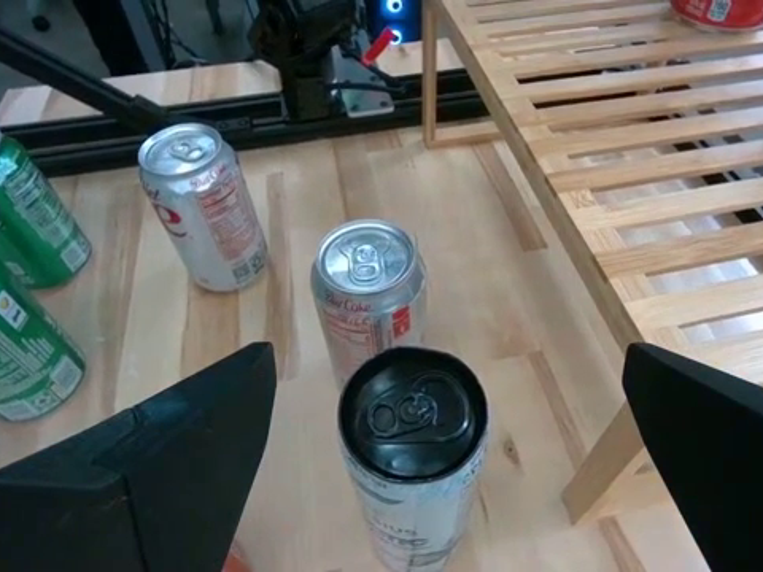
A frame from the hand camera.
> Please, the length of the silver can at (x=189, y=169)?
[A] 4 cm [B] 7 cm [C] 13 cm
C
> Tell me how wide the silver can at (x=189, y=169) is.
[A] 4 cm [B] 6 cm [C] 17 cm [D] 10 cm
B
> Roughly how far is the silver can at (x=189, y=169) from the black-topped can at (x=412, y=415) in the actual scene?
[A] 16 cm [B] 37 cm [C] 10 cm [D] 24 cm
D
